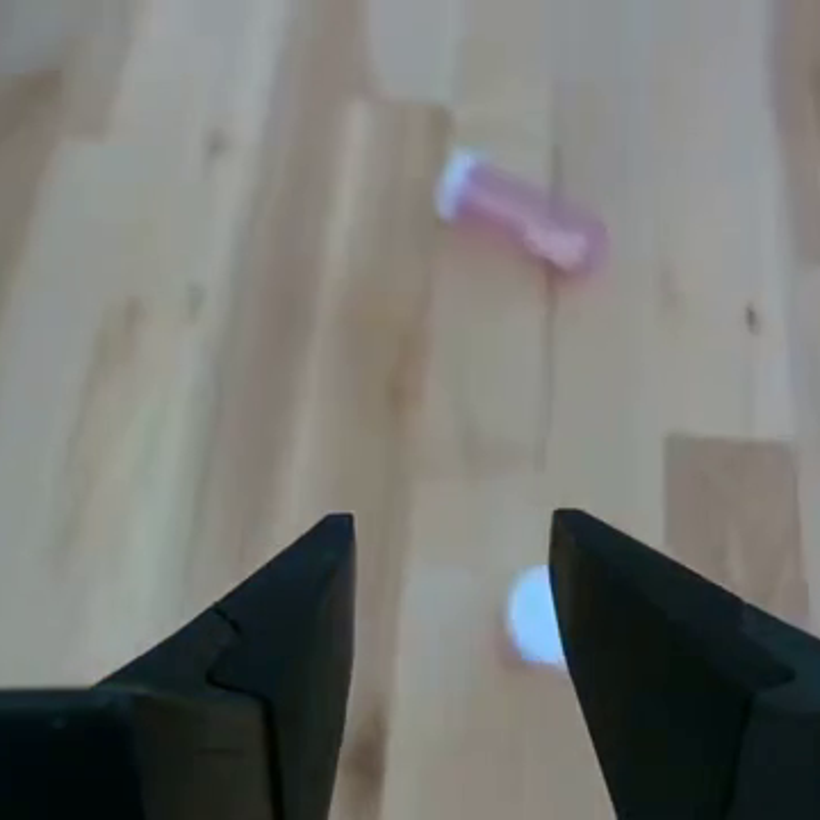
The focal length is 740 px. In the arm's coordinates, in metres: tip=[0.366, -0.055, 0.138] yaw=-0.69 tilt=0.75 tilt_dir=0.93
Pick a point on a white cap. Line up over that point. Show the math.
White cap: at (536, 636)
Where the gripper would land: (436, 647)
Offset right in the picture ~ 0.024 m
Offset up in the picture ~ -0.004 m
Picture right, in the arm's axes = (cos(yaw), sin(yaw)) = (cos(-0.69), sin(-0.69)) = (0.771, -0.637)
Picture up, in the arm's axes = (-sin(yaw), cos(yaw)) = (0.637, 0.771)
Move = offset right * picture right + offset up * picture up = 0.024 * (0.771, -0.637) + (-0.004) * (0.637, 0.771) = (0.016, -0.018) m
New position = tip + move = (0.366, -0.055) + (0.016, -0.018) = (0.382, -0.073) m
Length of the move = sqrt(0.016**2 + (-0.018)**2) = 0.024 m
Lined up to begin with (within 0.02 m)? 0.024 >= 0.02, so no
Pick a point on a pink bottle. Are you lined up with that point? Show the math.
Pink bottle: at (490, 201)
Where the gripper would land: (436, 647)
Offset right in the picture ~ 0.025 m
Offset up in the picture ~ 0.163 m
Picture right, in the arm's axes = (cos(yaw), sin(yaw)) = (cos(-0.69), sin(-0.69)) = (0.771, -0.637)
Picture up, in the arm's axes = (-sin(yaw), cos(yaw)) = (0.637, 0.771)
Move = offset right * picture right + offset up * picture up = 0.025 * (0.771, -0.637) + 0.163 * (0.637, 0.771) = (0.123, 0.110) m
New position = tip + move = (0.366, -0.055) + (0.123, 0.110) = (0.489, 0.055) m
Length of the move = sqrt(0.123**2 + 0.110**2) = 0.165 m
Lined up (within 0.02 m)? 0.165 >= 0.02, so no
